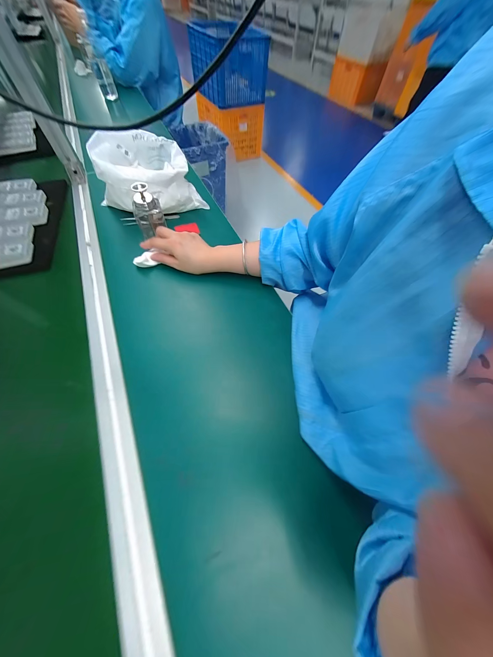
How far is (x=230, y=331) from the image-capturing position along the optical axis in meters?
0.487

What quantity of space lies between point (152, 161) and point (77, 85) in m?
1.110

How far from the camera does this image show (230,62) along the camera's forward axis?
5.952ft

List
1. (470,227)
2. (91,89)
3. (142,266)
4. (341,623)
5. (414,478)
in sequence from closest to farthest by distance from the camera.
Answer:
(470,227)
(414,478)
(341,623)
(142,266)
(91,89)

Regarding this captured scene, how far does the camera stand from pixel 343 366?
0.793ft

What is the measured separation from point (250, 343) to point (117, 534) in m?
0.349

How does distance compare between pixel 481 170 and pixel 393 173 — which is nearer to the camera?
pixel 481 170

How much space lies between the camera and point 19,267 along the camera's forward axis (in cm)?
43.4

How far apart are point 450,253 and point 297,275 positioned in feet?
0.805

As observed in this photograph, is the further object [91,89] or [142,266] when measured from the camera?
[91,89]

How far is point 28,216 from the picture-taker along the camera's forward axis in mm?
478

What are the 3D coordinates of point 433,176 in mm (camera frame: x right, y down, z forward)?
(142, -116, 167)

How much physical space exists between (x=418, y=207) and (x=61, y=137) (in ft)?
2.575

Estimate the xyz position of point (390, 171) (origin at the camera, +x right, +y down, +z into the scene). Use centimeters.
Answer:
(12.3, -13.4, 18.7)

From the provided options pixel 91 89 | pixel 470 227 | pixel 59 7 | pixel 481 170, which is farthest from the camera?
pixel 91 89

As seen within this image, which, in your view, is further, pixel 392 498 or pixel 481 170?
pixel 392 498

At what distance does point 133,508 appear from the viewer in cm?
25.2

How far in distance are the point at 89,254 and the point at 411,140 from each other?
0.550 metres

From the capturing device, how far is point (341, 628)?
275 mm

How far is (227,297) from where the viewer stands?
0.460 metres

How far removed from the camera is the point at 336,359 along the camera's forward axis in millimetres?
249

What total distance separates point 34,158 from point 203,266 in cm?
72.0

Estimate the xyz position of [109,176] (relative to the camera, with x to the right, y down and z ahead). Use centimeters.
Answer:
(-27.1, -30.2, 43.7)
